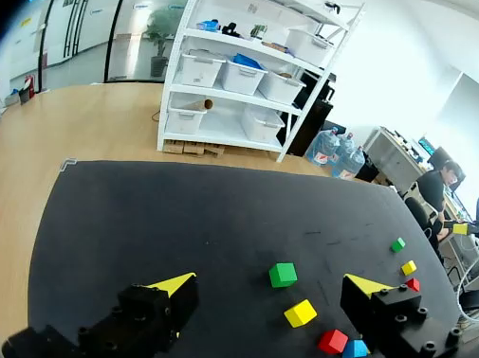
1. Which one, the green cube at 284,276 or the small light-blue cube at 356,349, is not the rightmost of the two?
the green cube
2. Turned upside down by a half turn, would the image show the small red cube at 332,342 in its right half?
no
